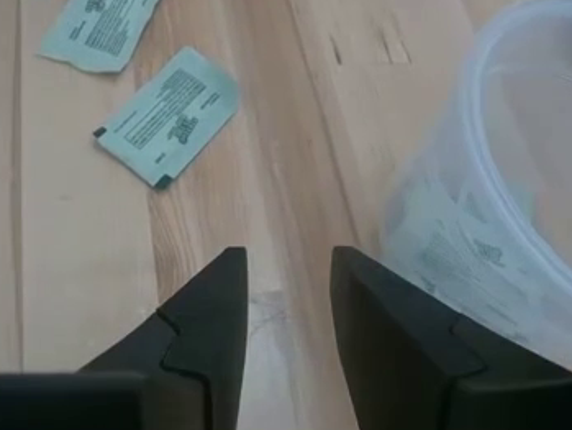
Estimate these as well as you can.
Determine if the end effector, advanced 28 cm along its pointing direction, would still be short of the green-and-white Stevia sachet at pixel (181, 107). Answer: Nope.
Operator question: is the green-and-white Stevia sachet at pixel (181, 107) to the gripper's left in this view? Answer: Yep.
